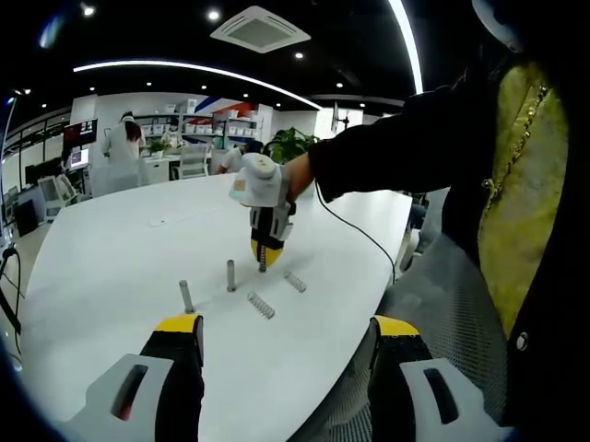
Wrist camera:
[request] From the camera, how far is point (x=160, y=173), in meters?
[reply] 2.294 m.
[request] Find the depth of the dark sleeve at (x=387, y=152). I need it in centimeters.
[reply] 25.3 cm.
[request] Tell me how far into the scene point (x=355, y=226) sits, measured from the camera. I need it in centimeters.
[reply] 68.6 cm.
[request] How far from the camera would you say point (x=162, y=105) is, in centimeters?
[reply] 366.2 cm.
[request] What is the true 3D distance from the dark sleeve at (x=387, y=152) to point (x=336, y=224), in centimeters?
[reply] 43.6 cm.
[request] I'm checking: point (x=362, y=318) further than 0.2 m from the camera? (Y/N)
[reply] Y.
